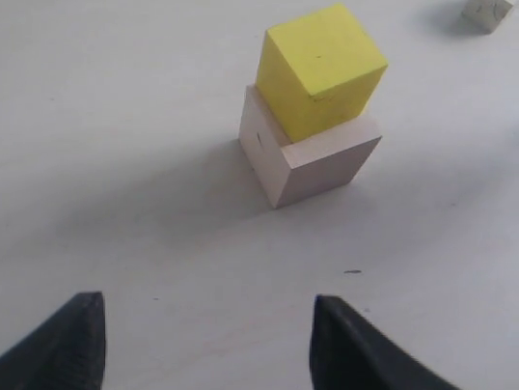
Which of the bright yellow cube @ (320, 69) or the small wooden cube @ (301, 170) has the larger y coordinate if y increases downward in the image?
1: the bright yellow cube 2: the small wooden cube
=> 2
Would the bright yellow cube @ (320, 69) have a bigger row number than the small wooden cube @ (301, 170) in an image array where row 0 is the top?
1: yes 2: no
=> 2
